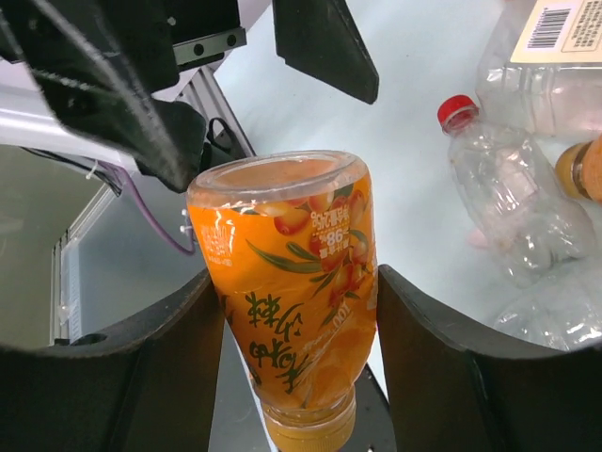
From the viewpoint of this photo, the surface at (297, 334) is 11.5 cm away.
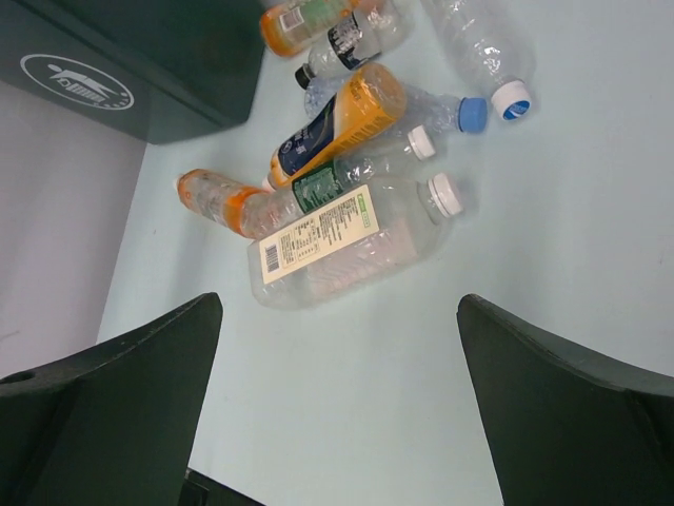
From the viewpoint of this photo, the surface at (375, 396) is 41.2 cm away.
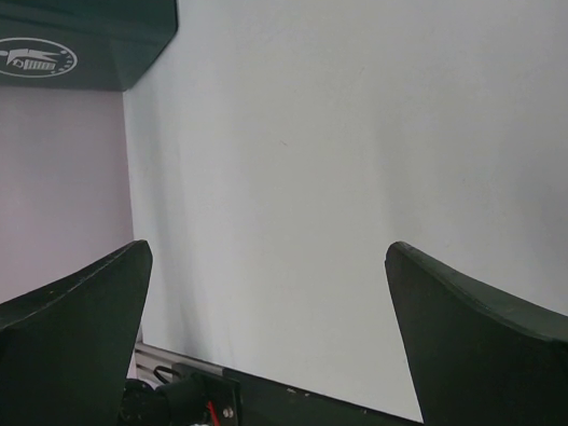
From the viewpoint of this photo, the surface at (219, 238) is 55.5 cm away.
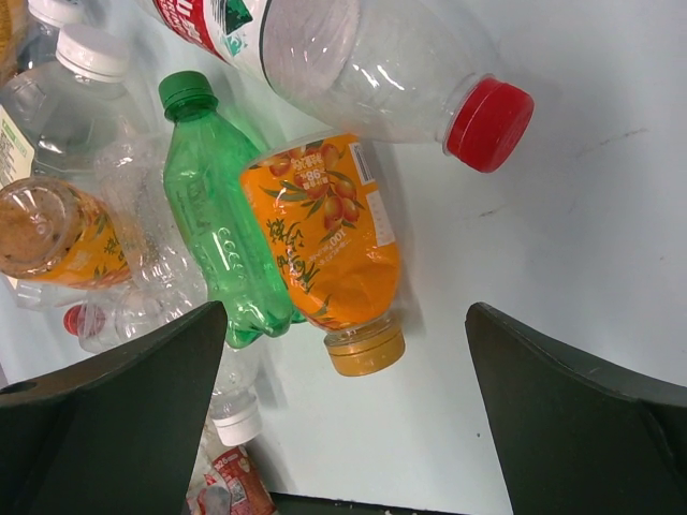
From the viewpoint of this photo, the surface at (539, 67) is 16.6 cm away.
